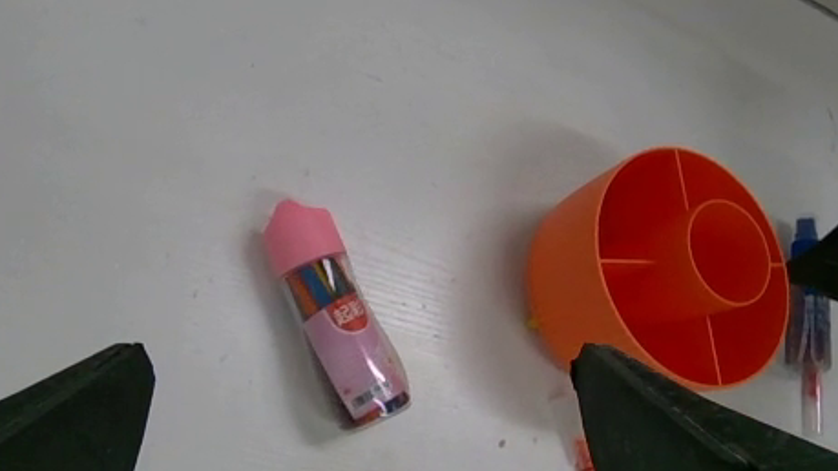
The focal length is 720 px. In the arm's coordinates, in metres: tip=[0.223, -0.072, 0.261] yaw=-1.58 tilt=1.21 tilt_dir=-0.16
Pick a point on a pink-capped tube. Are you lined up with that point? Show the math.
Pink-capped tube: pixel (358, 360)
Where the gripper would land if lowered vertically: (204, 443)
Offset right in the picture: about 0.073 m
Offset up in the picture: about 0.042 m
Picture right, in the arm's axes = (cos(yaw), sin(yaw)) = (cos(-1.58), sin(-1.58)) = (-0.009, -1.000)
Picture up, in the arm's axes = (-sin(yaw), cos(yaw)) = (1.000, -0.009)
Move = offset right * picture right + offset up * picture up = 0.073 * (-0.009, -1.000) + 0.042 * (1.000, -0.009) = (0.041, -0.073) m
Goal = tip + move = (0.223, -0.072) + (0.041, -0.073) = (0.264, -0.145) m
Length of the move = sqrt(0.041^2 + (-0.073)^2) = 0.084 m
Lined up (within 0.02 m)? 0.084 >= 0.02, so no
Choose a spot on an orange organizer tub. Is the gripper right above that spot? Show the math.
Orange organizer tub: pixel (654, 265)
Where the gripper would land if lowered vertically: (204, 443)
Offset right in the picture: about 0.227 m
Offset up in the picture: about 0.094 m
Picture right, in the arm's axes = (cos(yaw), sin(yaw)) = (cos(-1.58), sin(-1.58)) = (-0.009, -1.000)
Picture up, in the arm's axes = (-sin(yaw), cos(yaw)) = (1.000, -0.009)
Move = offset right * picture right + offset up * picture up = 0.227 * (-0.009, -1.000) + 0.094 * (1.000, -0.009) = (0.092, -0.228) m
Goal = tip + move = (0.223, -0.072) + (0.092, -0.228) = (0.315, -0.300) m
Length of the move = sqrt(0.092^2 + (-0.228)^2) = 0.246 m
Lined up (within 0.02 m)? 0.246 >= 0.02, so no
